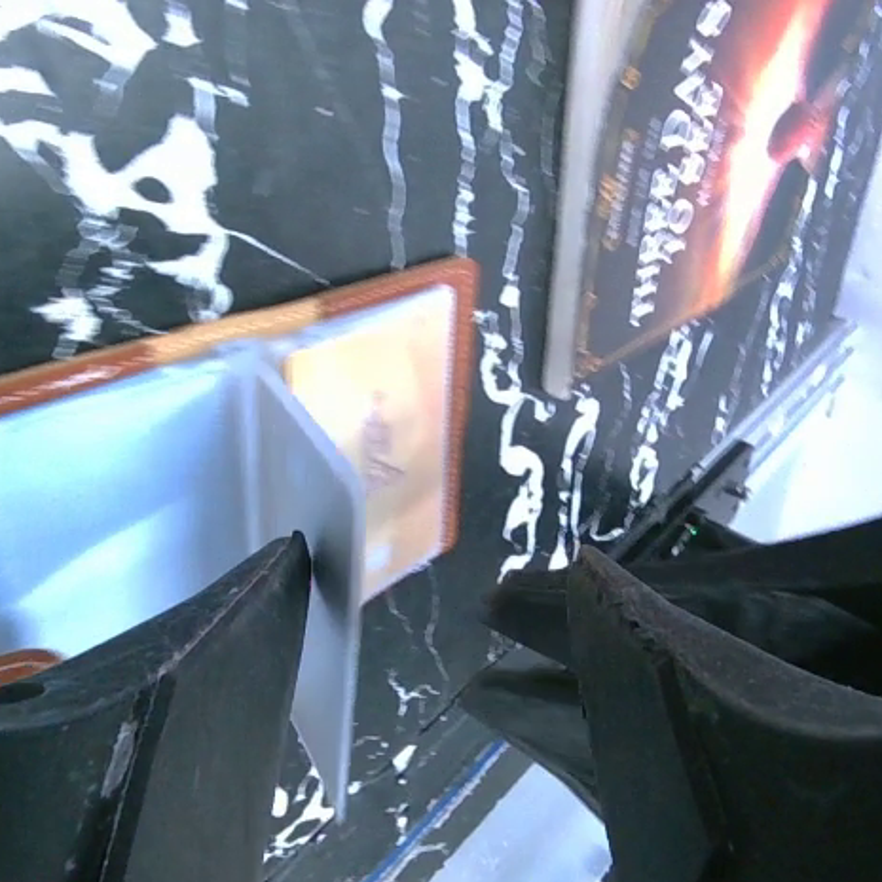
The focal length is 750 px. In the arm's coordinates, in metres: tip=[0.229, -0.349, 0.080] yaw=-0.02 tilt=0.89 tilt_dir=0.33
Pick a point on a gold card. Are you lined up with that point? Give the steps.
Gold card: at (374, 380)
Spot straight below the gripper: (276, 462)
Offset right in the picture ≈ 0.034 m
Offset up in the picture ≈ 0.009 m
Picture right, in the arm's axes = (cos(yaw), sin(yaw)) = (cos(-0.02), sin(-0.02)) = (1.000, -0.020)
Picture up, in the arm's axes = (-sin(yaw), cos(yaw)) = (0.020, 1.000)
Move = offset right × picture right + offset up × picture up = 0.034 × (1.000, -0.020) + 0.009 × (0.020, 1.000) = (0.034, 0.008) m
Goal = tip + move = (0.229, -0.349) + (0.034, 0.008) = (0.263, -0.341) m
Distance to move = √(0.034² + 0.008²) = 0.035 m
Lined up (within 0.02 m)? 0.035 ≥ 0.02, so no
